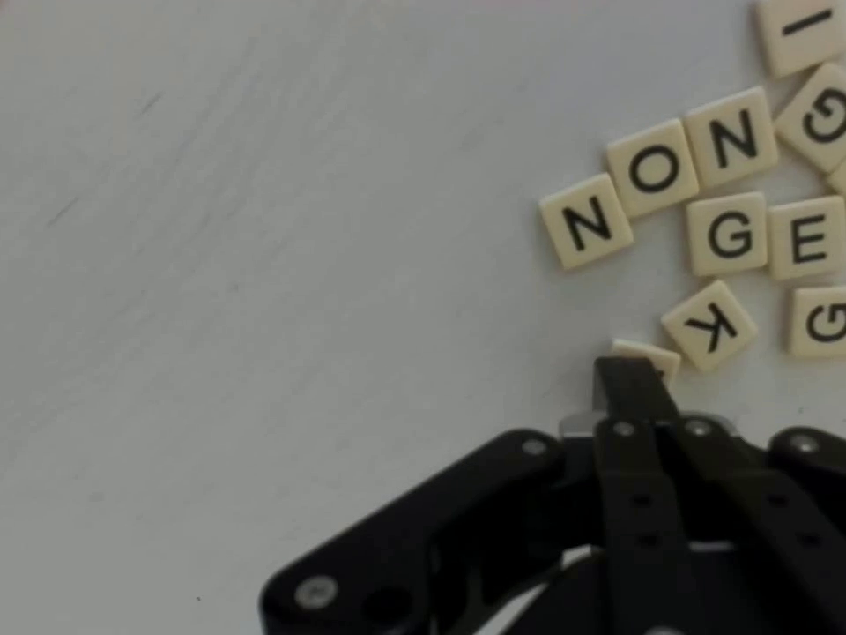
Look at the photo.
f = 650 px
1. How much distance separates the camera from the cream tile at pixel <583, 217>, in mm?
160 mm
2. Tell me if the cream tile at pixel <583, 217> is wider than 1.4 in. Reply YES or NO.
NO
